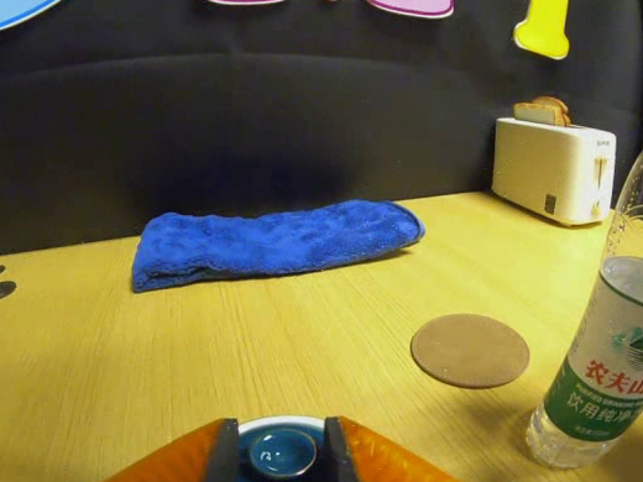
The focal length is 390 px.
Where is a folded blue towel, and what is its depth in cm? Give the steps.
Location: (272, 245)
Endpoints: (135, 255), (421, 222)
Size in pixels = √((421 - 135)² + (255 - 222)²) = 288 px
Physical size ≈ 33.9 cm
Distance from the camera = focal length · physical size / size in pixels = 390 · 33.9 / 288 = 45.9 cm
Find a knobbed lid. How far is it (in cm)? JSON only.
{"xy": [281, 462], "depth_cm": 12.0}
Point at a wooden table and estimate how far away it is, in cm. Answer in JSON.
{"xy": [74, 375], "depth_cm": 26.8}
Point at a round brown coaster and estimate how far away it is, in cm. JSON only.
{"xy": [469, 350], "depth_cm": 26.2}
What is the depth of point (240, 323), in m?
0.335
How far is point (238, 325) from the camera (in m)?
0.334
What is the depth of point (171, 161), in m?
0.490
